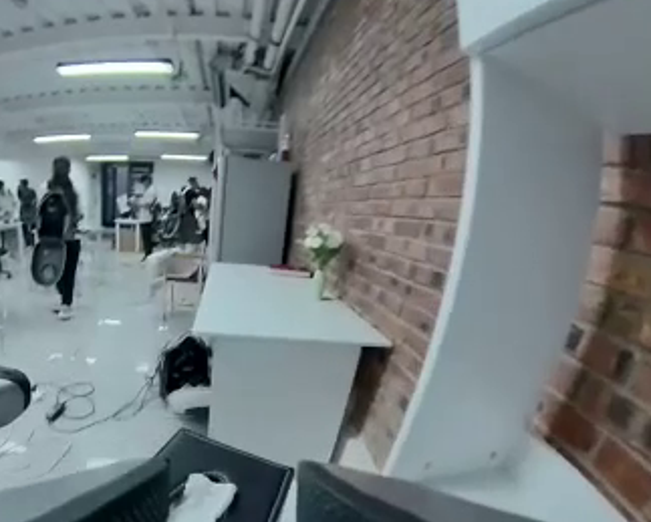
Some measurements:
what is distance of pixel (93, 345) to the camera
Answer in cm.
169.5 cm
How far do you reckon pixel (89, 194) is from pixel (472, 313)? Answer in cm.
459.6 cm
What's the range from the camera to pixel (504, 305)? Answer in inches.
13.2 in
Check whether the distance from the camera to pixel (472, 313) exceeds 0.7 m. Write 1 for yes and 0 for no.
0
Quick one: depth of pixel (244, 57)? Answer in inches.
99.3 in
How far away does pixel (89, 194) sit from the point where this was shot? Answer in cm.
334.9 cm
